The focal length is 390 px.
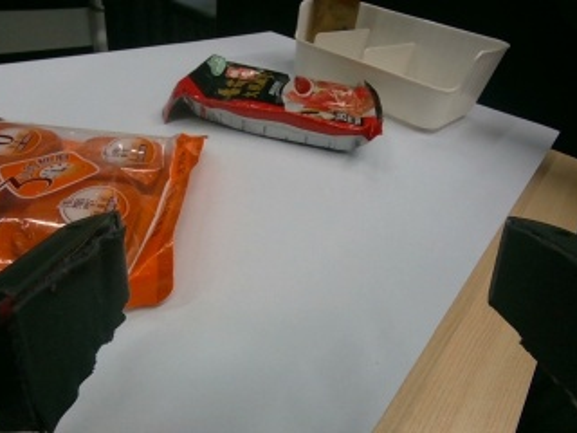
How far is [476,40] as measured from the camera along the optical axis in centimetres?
48.6

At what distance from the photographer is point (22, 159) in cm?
24.4

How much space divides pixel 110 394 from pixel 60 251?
0.119 metres

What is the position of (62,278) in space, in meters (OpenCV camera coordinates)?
(-0.038, 0.010, 0.064)

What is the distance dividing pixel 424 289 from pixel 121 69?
421 millimetres

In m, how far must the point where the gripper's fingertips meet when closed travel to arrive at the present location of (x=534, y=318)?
0.057

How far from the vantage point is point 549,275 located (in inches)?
2.98

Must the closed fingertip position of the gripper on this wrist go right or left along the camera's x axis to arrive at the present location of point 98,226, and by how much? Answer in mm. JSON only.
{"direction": "left", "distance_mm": 44}

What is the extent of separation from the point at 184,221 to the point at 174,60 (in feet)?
1.129

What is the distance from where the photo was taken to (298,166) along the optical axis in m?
0.341

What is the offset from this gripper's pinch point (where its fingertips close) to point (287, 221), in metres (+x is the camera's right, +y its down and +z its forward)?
(-0.006, -0.004, 0.163)

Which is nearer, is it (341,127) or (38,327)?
(38,327)

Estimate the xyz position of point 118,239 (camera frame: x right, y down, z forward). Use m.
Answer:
(-0.037, 0.005, 0.083)

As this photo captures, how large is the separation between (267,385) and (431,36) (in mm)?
503

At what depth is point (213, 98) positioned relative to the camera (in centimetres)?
37.7

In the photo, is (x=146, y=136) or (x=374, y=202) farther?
(x=374, y=202)

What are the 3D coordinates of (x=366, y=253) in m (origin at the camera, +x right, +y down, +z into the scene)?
(0.052, 0.025, 0.264)

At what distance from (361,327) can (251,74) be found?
1.091ft

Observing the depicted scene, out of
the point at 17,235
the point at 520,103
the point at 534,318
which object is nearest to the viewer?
the point at 534,318

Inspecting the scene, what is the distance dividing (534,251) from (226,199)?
0.743ft

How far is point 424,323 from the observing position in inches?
8.78

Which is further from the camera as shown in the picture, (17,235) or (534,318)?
(17,235)

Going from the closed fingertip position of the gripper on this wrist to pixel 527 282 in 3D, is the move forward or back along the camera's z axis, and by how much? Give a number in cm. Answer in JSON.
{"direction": "back", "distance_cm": 3.3}

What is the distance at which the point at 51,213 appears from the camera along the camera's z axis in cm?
20.5

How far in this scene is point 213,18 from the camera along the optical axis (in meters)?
1.622

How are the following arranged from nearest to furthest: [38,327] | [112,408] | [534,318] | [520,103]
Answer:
[38,327] < [534,318] < [112,408] < [520,103]

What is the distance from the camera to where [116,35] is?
220.6 cm
